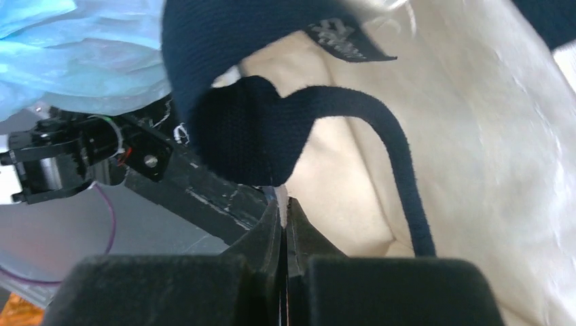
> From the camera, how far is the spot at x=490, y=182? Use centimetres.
About 31.3 centimetres.
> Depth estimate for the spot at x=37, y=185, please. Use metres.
Close to 0.321 metres.
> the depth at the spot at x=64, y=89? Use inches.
Around 8.4 inches.
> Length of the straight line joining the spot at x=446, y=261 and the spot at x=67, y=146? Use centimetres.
Just about 39.6 centimetres.
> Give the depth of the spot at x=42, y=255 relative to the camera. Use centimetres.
The spot at x=42, y=255 sits about 60.3 centimetres away.
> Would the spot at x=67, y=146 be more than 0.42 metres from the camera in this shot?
Nope
